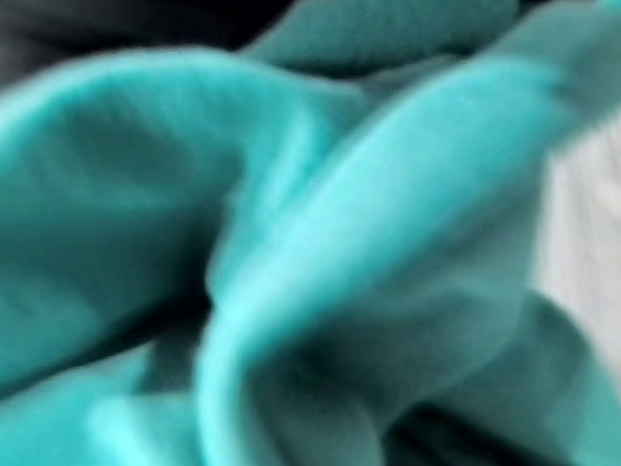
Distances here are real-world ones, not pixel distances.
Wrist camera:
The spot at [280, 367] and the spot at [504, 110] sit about 3.4 in from each other.
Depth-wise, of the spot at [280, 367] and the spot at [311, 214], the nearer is the spot at [280, 367].
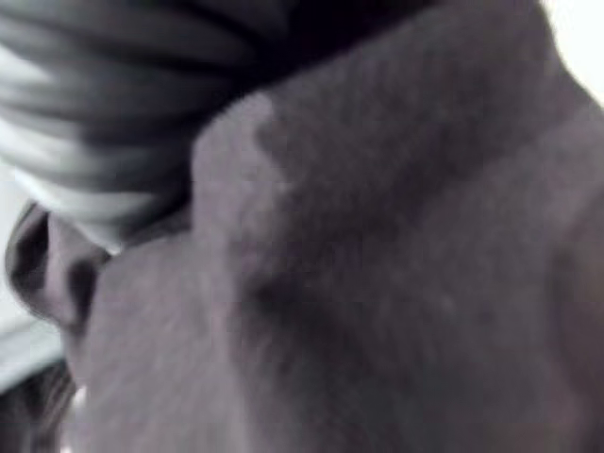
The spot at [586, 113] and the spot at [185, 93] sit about 3.3 in from each other.
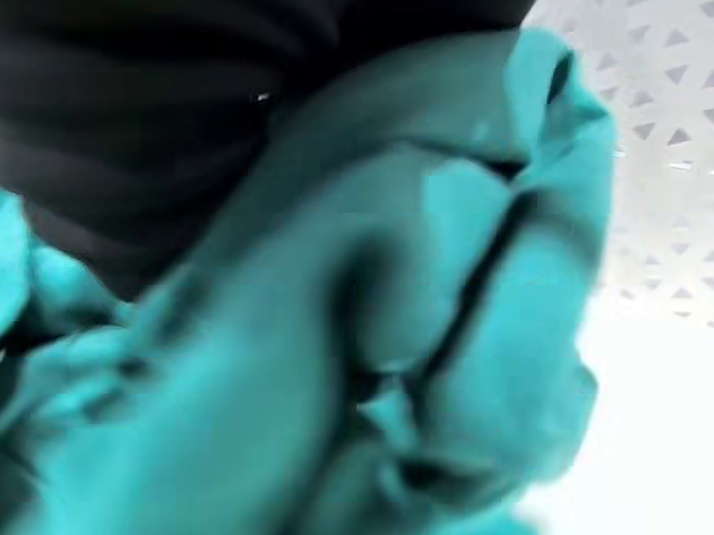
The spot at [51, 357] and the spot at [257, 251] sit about 2.9 in from each other.
